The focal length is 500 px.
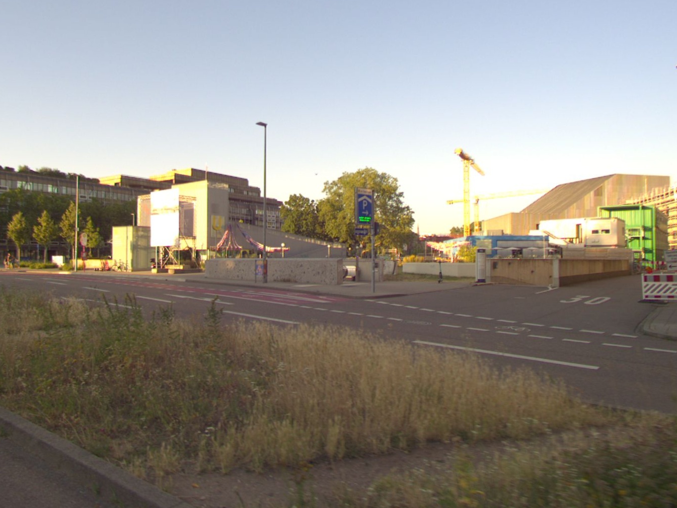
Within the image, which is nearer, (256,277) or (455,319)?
(455,319)

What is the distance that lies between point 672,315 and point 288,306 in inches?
410

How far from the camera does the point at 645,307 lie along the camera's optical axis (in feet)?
58.0

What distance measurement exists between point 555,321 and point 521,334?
10.8ft

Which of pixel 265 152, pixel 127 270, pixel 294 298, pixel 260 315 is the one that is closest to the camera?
pixel 260 315

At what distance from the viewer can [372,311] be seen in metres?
15.0

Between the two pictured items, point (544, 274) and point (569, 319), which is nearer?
point (569, 319)

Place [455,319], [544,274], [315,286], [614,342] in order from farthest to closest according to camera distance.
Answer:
1. [544,274]
2. [315,286]
3. [455,319]
4. [614,342]

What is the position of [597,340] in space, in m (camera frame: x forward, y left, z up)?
(10.45, -5.00, -1.62)

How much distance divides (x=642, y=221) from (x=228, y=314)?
7314 centimetres

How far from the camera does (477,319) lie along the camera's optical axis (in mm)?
14020

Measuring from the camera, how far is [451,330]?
11.3 meters

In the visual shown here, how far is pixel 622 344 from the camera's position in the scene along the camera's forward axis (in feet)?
32.9

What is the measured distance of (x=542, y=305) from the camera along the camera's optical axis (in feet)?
58.2

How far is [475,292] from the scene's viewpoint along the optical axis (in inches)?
907

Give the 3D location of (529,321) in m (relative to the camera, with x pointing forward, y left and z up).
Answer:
(13.73, -4.92, -1.69)

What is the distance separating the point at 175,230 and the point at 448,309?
97.3 ft

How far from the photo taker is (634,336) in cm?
1133

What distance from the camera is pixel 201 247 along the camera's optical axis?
7047 centimetres

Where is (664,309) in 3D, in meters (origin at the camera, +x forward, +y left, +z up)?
(16.04, -9.55, -1.59)

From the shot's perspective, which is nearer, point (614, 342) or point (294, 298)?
point (614, 342)

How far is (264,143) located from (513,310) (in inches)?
652

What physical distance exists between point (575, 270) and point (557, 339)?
23.5 m
